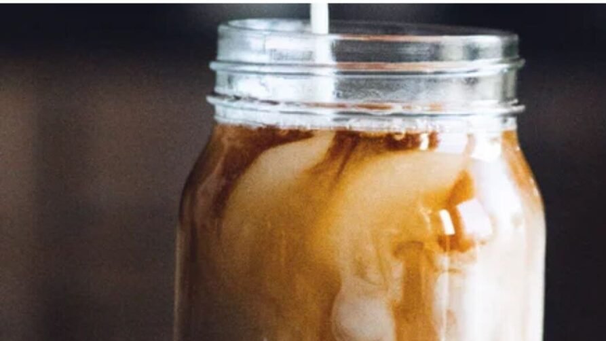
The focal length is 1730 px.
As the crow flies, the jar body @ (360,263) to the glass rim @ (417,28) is 80 millimetres.
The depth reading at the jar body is 371 millimetres.
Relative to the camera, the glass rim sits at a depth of 427 millimetres.
